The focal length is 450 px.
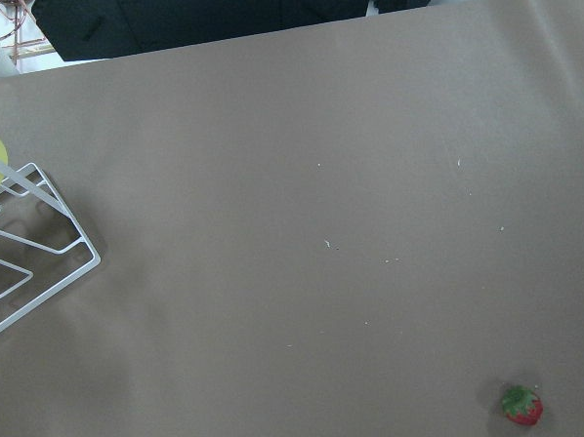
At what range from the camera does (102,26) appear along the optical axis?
1.786ft

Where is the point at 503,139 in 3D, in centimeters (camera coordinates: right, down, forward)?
(22.6, -8.4, 48.9)

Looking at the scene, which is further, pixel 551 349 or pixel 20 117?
pixel 20 117

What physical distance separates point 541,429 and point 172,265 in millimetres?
367

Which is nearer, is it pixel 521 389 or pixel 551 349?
pixel 521 389

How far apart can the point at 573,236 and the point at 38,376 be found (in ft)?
1.740

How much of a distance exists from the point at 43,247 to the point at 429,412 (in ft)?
1.251

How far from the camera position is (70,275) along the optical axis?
0.435 metres

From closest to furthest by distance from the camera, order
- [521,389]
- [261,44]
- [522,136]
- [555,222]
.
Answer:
[521,389]
[555,222]
[522,136]
[261,44]

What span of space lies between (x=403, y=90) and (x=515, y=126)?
0.410 ft

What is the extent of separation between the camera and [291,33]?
1.746 feet

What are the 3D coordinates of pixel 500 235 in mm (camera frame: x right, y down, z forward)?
(207, 17, 455)

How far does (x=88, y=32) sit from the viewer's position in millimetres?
552

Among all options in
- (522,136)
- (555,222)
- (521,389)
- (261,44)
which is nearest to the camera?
(521,389)

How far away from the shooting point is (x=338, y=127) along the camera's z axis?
49.3 cm

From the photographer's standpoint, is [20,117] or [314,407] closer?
[314,407]

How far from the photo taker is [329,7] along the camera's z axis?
0.549m

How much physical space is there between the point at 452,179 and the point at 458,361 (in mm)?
181

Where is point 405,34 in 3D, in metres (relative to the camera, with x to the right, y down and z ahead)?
(0.132, -0.214, 0.532)

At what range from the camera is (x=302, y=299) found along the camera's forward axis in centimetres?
43.5

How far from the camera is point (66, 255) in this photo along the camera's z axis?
44.6 centimetres

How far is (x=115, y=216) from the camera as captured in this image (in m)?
0.461

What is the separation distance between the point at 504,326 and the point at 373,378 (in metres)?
0.134
